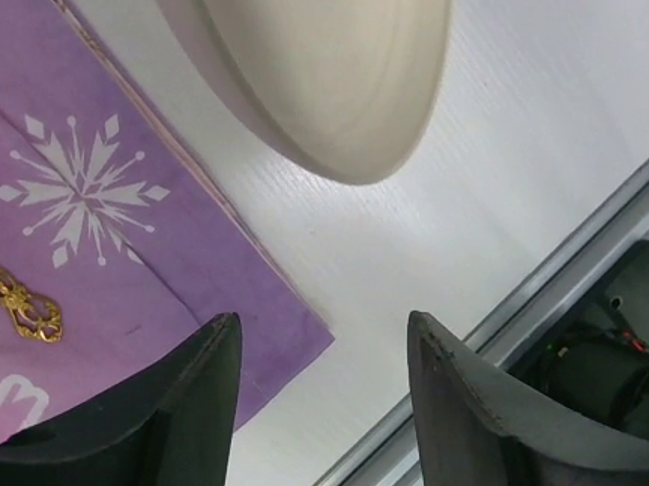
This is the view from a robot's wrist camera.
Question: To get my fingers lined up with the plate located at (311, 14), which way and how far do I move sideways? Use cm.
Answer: 0.4 centimetres left

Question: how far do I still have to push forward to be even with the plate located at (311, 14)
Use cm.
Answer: 8.7 centimetres

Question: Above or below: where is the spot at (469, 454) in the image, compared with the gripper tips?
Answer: below

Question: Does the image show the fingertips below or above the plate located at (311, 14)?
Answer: below

